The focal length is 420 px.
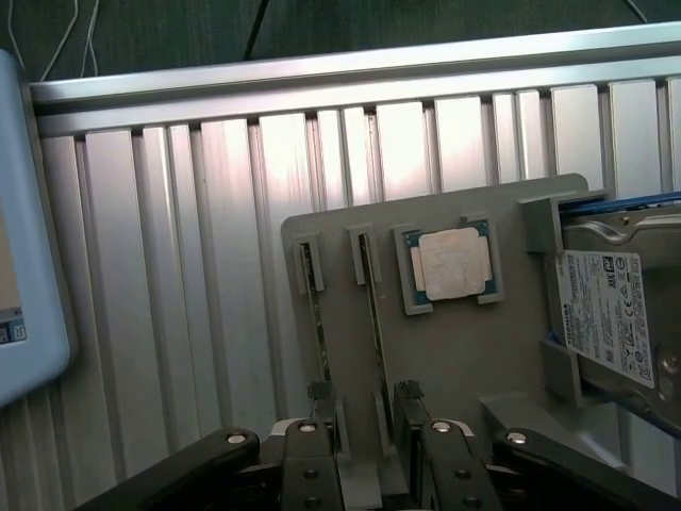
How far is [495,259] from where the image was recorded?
268 mm

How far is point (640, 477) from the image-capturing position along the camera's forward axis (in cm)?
29.4

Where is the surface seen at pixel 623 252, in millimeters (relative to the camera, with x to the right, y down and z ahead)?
(132, -4, 193)

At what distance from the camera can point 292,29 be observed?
1.09m

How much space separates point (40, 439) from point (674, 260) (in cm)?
38.8

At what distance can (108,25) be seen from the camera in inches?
42.98

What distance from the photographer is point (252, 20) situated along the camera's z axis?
1.09 meters

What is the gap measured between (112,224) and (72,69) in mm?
1089

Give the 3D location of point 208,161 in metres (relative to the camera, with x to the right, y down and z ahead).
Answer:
(-0.090, -0.068, 0.286)

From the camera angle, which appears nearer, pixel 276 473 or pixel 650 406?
pixel 276 473

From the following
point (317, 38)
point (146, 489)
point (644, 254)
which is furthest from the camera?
point (317, 38)

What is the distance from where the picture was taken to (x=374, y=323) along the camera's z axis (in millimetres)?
271

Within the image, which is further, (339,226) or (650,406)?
(339,226)

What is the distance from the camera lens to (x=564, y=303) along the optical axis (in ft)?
0.83

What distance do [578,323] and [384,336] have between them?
0.12 metres

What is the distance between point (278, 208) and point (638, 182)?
0.25m

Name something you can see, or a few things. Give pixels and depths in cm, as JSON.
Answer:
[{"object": "square silver processor", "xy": [452, 263], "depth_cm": 26.6}, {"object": "hard drive", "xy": [612, 309], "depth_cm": 20.7}, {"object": "light blue box", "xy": [21, 267], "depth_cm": 25.5}]

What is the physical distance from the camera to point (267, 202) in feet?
0.94
